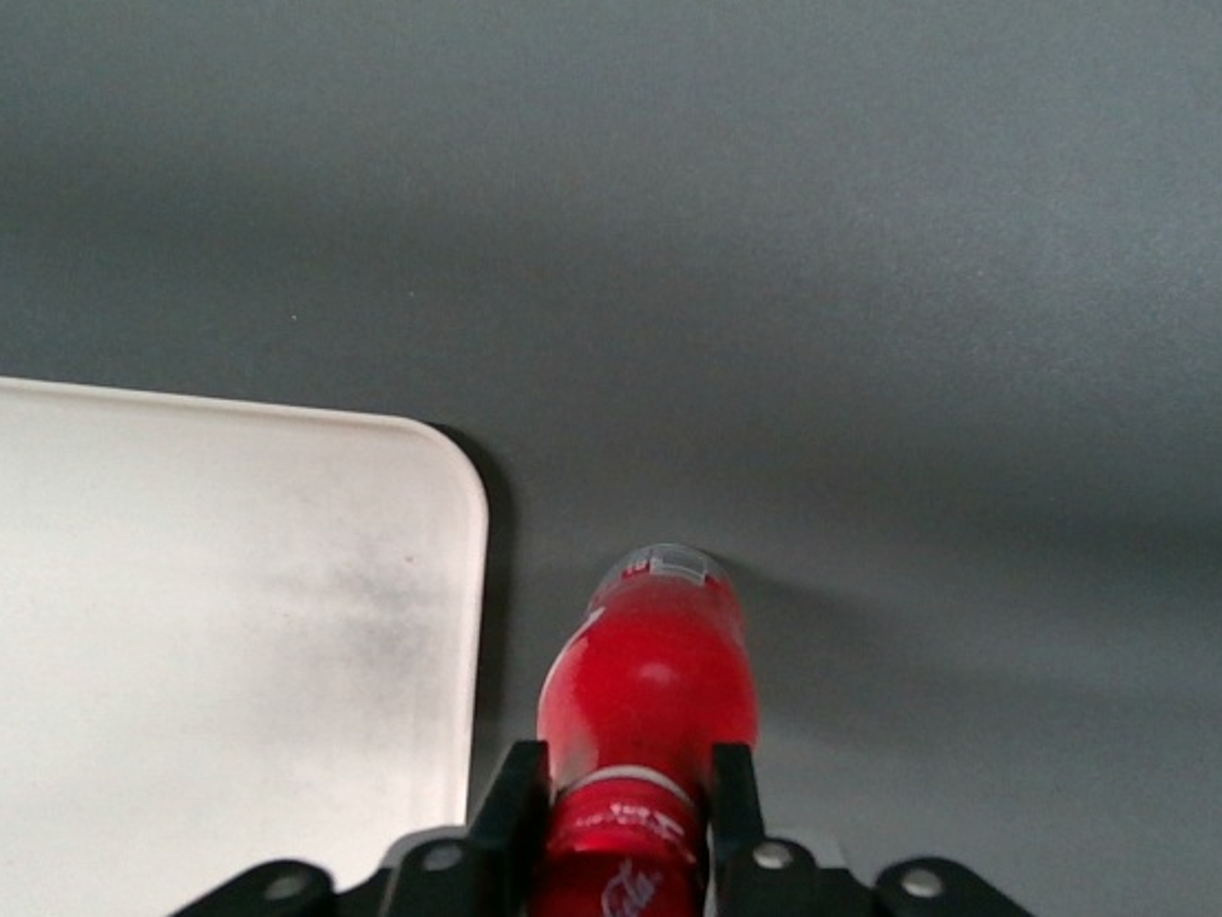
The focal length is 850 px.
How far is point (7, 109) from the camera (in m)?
0.292
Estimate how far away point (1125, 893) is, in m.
0.316
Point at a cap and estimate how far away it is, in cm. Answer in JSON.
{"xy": [619, 882], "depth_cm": 12.4}
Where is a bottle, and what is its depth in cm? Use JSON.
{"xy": [648, 686], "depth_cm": 17.1}
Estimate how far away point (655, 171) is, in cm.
29.3
